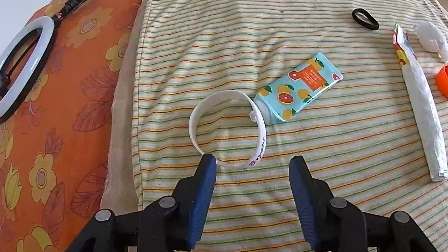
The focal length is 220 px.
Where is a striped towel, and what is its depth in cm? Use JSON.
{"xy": [286, 51], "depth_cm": 22.1}
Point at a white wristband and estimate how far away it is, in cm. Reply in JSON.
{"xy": [228, 126], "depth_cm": 18.0}
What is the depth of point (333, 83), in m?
0.20
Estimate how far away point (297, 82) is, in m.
0.20
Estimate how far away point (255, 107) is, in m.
0.17
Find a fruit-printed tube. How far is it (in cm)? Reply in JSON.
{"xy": [300, 91], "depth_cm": 19.0}
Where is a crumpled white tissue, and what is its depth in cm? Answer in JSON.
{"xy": [432, 40], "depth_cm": 21.8}
